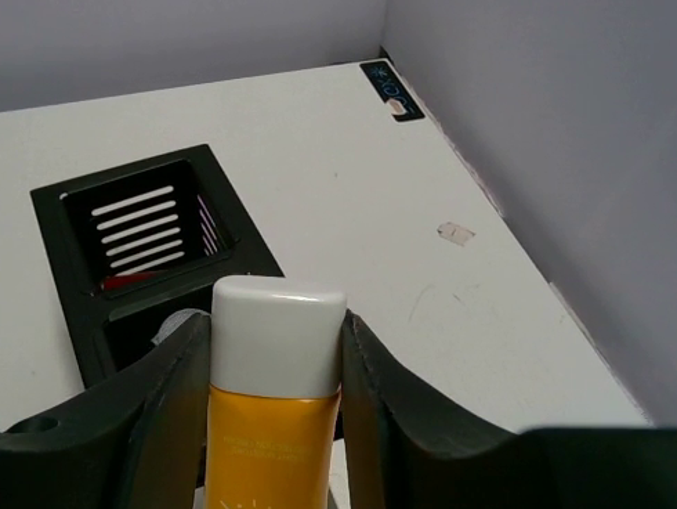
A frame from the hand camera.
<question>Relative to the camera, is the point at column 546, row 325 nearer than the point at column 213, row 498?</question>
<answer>nope</answer>
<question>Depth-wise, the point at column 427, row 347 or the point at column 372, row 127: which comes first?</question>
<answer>the point at column 427, row 347</answer>
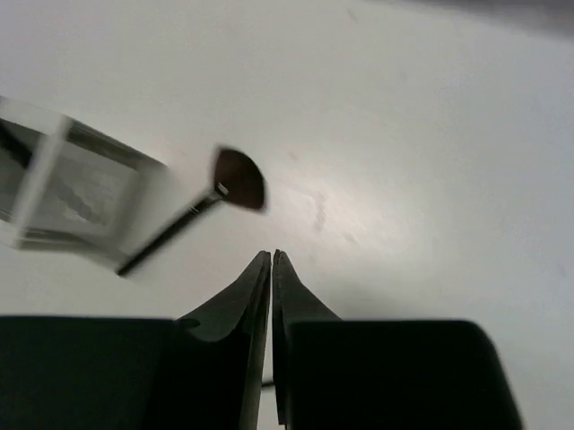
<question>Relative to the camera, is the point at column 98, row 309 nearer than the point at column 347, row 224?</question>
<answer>nope</answer>
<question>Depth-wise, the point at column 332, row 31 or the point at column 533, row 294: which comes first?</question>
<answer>the point at column 533, row 294</answer>
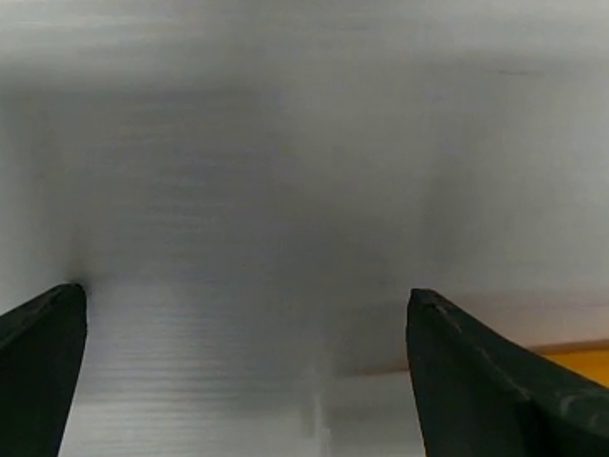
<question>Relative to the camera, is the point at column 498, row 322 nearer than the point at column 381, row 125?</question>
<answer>nope</answer>
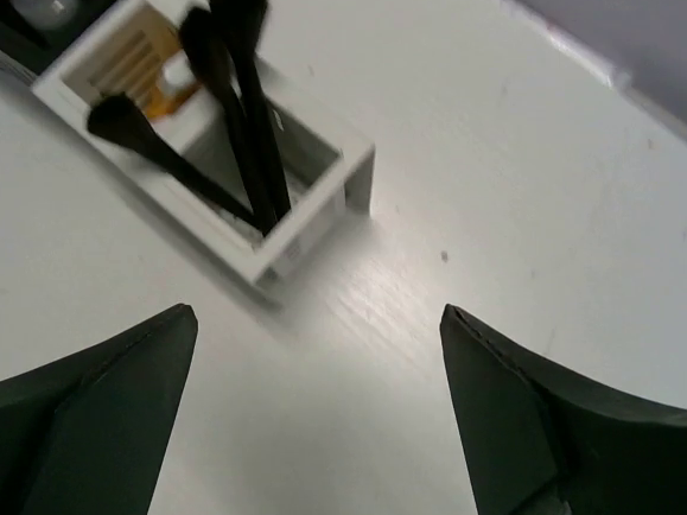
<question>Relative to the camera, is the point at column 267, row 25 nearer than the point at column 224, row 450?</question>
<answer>nope</answer>
